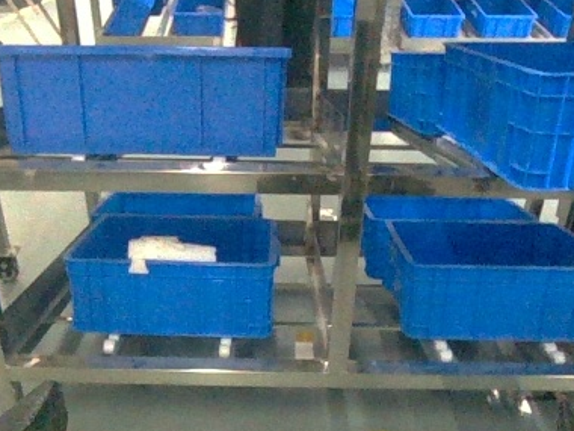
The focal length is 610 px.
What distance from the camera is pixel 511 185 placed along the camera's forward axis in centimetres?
97.0

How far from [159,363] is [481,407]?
797 millimetres

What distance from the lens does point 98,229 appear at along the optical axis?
55.31 inches

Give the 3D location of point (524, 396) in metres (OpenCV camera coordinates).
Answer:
(0.587, 0.451, 1.504)

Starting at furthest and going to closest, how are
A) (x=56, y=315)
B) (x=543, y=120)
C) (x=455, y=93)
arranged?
1. (x=56, y=315)
2. (x=455, y=93)
3. (x=543, y=120)

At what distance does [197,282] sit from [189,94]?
0.392 meters

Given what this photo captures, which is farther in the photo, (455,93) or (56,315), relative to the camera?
(56,315)

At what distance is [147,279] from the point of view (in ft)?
3.936

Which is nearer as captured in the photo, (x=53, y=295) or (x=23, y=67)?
(x=23, y=67)

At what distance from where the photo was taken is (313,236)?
1.796 metres

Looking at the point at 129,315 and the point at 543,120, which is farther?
the point at 129,315

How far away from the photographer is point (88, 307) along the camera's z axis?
48.17 inches

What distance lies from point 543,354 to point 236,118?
2.697 ft

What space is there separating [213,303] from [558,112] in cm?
71.2

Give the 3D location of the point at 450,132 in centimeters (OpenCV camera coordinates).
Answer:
(30.6, -15.4, 116.5)

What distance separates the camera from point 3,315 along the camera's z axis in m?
1.213

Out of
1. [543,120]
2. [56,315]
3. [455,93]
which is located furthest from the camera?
[56,315]

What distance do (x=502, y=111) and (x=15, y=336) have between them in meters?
1.017

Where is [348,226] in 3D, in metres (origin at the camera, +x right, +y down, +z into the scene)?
(0.100, 0.019, 1.015)

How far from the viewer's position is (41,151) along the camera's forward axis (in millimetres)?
1008

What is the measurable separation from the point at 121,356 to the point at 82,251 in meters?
0.246

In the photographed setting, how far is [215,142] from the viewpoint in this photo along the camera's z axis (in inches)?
39.75

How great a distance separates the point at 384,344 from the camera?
1447 mm
